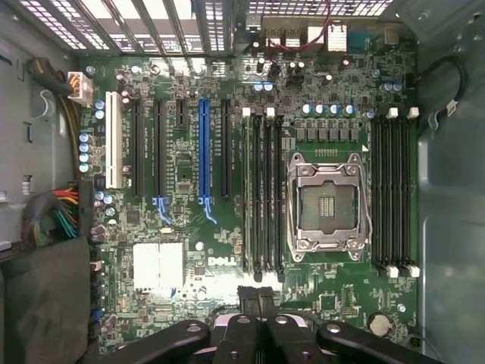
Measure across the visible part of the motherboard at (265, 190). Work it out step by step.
Physical size ~ 30.6 cm
Edges: (95, 196), (415, 186)
Size in pixels = sqrt((415 - 95)**2 + (196 - 186)**2) = 320 px
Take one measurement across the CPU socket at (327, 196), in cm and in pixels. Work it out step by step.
Physical size ~ 8.3 cm
Edges: (327, 164), (329, 251)
Size in pixels = sqrt((329 - 327)**2 + (251 - 164)**2) = 87 px
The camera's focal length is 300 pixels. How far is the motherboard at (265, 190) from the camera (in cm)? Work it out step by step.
Distance from the camera = focal length * physical size / size in pixels = 300 * 30.6 / 320 = 28.7 cm
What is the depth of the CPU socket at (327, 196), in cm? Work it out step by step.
Distance from the camera = focal length * physical size / size in pixels = 300 * 8.3 / 87 = 28.6 cm
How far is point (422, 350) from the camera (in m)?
0.29
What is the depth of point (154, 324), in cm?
28.2
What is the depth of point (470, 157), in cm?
23.2
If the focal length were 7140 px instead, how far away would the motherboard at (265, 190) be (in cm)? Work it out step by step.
Distance from the camera = focal length * physical size / size in pixels = 7140 * 30.6 / 320 = 682.8 cm
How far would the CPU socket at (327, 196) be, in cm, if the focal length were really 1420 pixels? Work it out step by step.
Distance from the camera = focal length * physical size / size in pixels = 1420 * 8.3 / 87 = 135.5 cm
